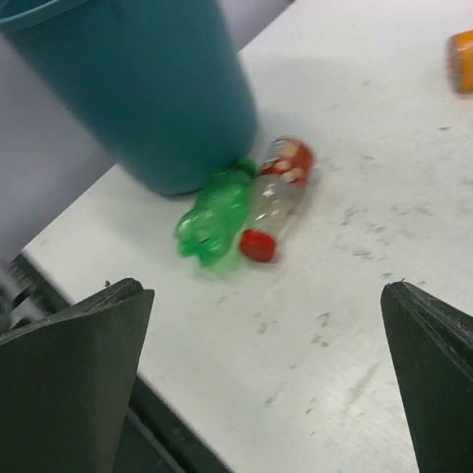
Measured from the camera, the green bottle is 17.6 inches away.
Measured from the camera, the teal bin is 15.9 inches away.
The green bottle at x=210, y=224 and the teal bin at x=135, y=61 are 6.8 inches apart.
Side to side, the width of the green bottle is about 2.3 inches.
